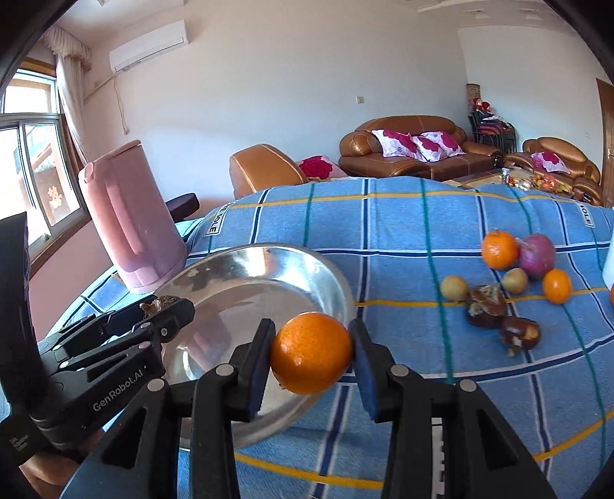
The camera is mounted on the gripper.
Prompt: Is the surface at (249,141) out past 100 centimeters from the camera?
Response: yes

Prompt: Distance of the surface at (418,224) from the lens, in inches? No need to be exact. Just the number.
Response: 10

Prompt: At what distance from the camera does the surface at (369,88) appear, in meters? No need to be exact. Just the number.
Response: 2.16

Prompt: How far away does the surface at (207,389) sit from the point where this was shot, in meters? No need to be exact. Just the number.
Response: 0.06

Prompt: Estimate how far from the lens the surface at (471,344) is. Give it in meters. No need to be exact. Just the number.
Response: 0.15

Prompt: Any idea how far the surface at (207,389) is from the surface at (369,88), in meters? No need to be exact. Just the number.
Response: 3.08

